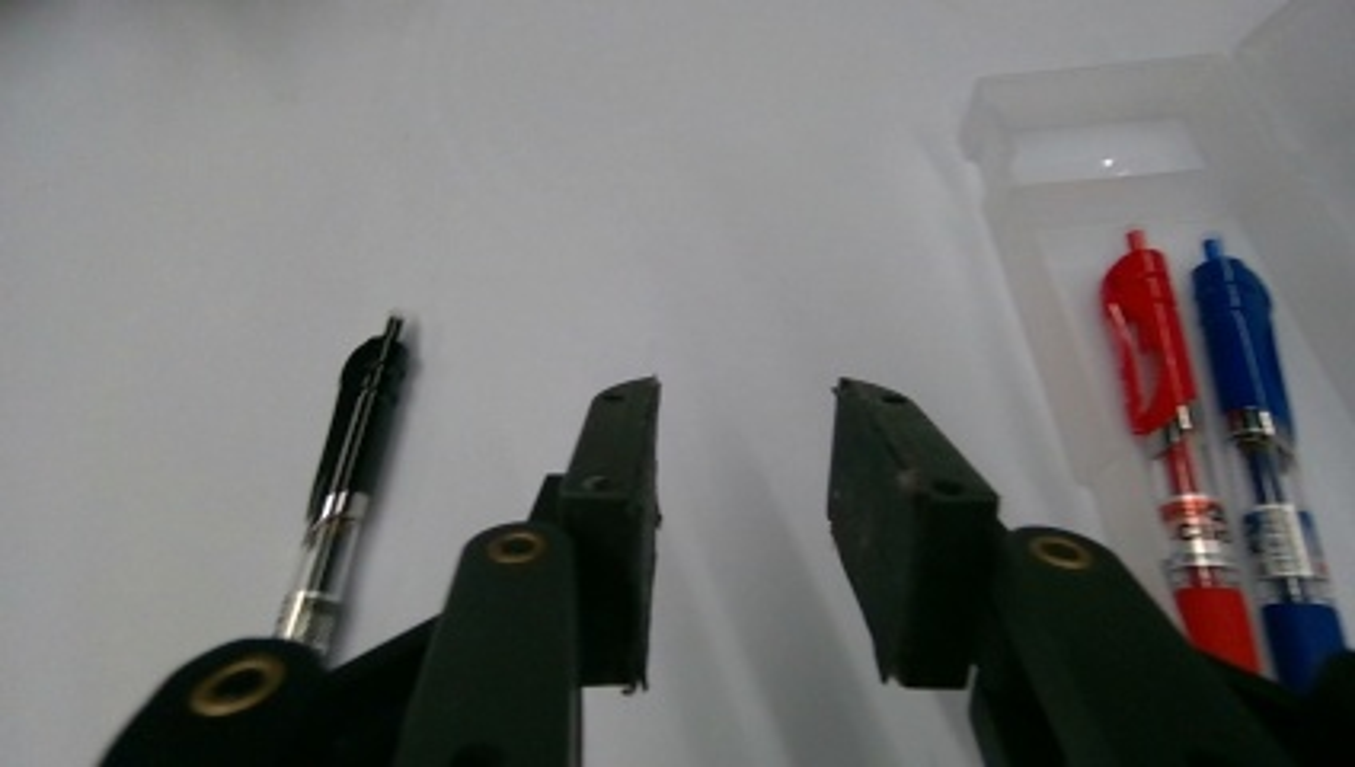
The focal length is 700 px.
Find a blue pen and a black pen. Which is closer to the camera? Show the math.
Blue pen: at (1302, 618), depth ≈ 13.4 cm
Black pen: at (375, 372), depth ≈ 18.2 cm
Depths: 13.4 < 18.2
Closer to the camera: blue pen
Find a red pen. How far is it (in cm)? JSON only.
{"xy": [1136, 292], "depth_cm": 17.2}
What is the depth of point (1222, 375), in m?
0.164
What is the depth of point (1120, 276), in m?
0.177
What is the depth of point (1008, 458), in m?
0.166
